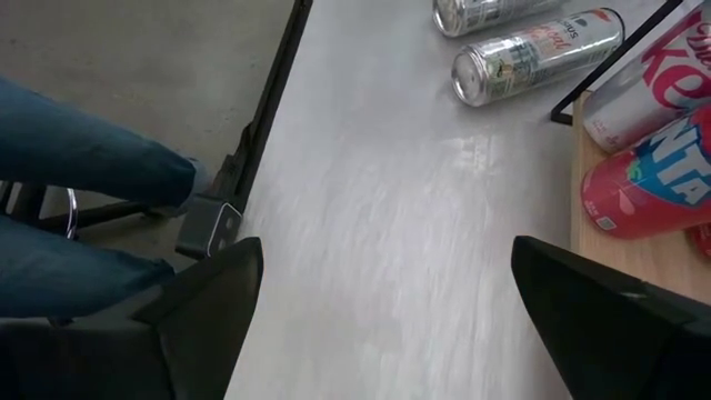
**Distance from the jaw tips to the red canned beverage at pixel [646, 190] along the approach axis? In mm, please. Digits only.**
116

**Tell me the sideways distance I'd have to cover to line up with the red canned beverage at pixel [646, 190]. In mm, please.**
right by 174

